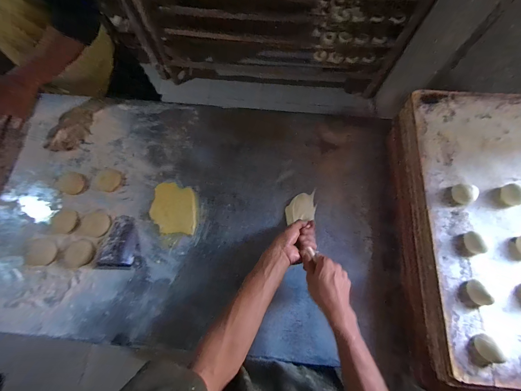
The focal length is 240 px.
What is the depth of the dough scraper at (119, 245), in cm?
56.5
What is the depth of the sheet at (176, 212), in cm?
59.7
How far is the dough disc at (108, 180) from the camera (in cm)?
62.6
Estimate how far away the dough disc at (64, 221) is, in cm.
59.2
